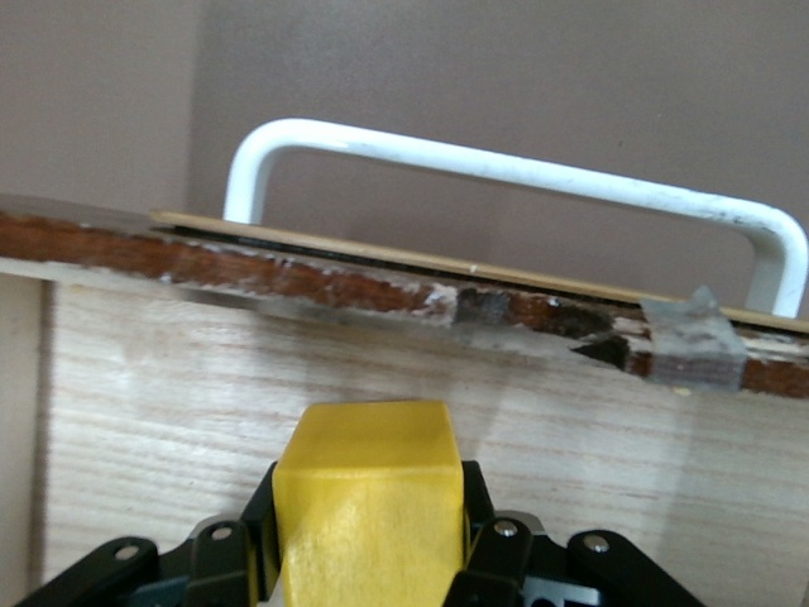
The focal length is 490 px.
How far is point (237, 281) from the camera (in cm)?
9.8
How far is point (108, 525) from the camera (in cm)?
17.8
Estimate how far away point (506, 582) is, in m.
0.088
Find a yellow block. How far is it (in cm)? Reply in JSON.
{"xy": [369, 474], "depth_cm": 12.4}
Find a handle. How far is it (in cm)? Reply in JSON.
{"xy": [776, 237], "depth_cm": 13.5}
